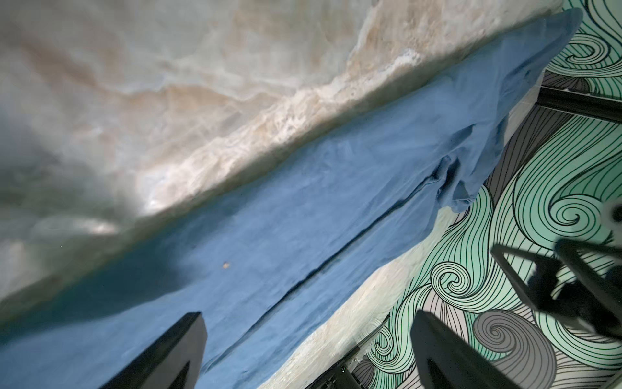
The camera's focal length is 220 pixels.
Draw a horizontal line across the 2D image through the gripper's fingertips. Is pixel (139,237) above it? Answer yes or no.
Yes.
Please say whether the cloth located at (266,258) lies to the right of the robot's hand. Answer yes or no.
No.
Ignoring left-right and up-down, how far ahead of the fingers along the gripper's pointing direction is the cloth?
0.038 metres.
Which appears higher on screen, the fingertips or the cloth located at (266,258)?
The cloth located at (266,258).
